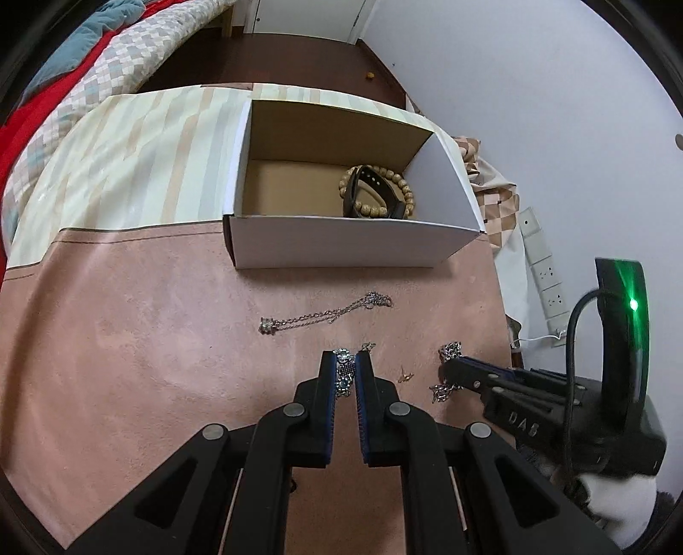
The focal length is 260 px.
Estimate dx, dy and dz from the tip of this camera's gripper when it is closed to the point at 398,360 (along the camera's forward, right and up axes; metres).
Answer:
(0.069, 0.044, -0.021)

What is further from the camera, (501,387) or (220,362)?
(220,362)

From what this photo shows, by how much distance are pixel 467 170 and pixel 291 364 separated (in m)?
0.721

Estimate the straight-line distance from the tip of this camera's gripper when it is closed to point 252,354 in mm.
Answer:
72

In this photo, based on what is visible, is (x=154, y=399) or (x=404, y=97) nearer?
(x=154, y=399)

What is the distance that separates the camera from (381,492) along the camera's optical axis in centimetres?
15.7

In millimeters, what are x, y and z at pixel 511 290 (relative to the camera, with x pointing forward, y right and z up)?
(626, 470, -4)

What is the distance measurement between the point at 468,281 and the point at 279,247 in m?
0.196

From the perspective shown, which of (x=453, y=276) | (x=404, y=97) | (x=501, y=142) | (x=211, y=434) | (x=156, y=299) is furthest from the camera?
(x=404, y=97)

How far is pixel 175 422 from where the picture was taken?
0.133 m

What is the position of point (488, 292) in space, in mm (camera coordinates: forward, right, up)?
(259, 162, -3)

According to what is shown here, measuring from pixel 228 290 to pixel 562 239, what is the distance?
83.6cm

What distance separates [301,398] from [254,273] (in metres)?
0.120

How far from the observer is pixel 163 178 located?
0.181 meters

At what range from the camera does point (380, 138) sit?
21.9 centimetres

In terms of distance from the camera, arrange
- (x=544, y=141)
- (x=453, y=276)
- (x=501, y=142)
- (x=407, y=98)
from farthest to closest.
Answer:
(x=407, y=98), (x=501, y=142), (x=544, y=141), (x=453, y=276)

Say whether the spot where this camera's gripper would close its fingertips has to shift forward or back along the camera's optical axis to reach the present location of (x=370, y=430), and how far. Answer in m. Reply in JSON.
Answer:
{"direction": "back", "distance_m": 0.059}

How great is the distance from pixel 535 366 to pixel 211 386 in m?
0.907

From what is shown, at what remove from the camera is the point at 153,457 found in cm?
11.7

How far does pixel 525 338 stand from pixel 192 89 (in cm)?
91.3

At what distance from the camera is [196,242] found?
0.179 metres

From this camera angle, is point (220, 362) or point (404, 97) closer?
point (220, 362)

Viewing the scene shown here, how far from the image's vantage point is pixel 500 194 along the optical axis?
2.117 ft

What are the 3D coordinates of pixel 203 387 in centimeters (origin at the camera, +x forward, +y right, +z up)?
(14.9, -9.3, -6.6)

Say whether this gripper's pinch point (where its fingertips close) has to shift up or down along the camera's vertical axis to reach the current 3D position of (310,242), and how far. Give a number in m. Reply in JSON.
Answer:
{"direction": "up", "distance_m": 0.064}

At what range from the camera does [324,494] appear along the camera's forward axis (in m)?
0.146

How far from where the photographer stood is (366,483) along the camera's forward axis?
0.157 m
